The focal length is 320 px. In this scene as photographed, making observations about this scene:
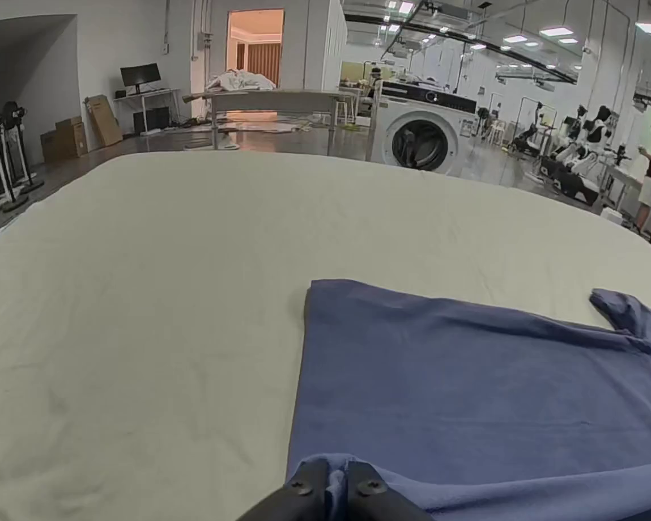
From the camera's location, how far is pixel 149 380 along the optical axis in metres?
0.229

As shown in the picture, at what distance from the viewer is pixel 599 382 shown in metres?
0.248

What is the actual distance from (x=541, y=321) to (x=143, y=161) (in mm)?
1011

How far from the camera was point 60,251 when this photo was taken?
39.6 centimetres

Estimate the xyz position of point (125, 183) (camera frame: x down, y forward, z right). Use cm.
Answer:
(-20.2, 66.4, -46.7)

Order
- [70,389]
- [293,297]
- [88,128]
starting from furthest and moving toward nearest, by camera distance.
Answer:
[88,128] > [293,297] > [70,389]

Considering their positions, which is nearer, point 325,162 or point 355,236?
point 355,236

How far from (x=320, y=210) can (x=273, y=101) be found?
1.488 meters

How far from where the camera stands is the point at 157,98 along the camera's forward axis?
500.3 cm

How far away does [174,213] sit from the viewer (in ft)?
1.670

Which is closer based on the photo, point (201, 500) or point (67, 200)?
point (201, 500)

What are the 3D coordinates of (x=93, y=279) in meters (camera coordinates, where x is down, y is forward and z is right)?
(0.009, 0.341, -0.292)

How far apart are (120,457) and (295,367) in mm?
157

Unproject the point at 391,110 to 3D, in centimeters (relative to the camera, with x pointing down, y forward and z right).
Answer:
(-89.1, 175.2, 37.1)

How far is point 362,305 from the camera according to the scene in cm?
31.1

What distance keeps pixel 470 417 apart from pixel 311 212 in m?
0.402

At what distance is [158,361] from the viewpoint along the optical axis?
0.247 metres

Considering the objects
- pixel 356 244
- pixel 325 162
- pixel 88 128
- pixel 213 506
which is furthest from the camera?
pixel 88 128

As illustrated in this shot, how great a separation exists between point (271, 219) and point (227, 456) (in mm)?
372

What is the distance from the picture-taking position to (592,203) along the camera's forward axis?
3666 mm

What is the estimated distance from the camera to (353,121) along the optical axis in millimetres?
5760

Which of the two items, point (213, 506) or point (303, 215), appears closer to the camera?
point (213, 506)

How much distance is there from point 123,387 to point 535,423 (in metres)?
0.354
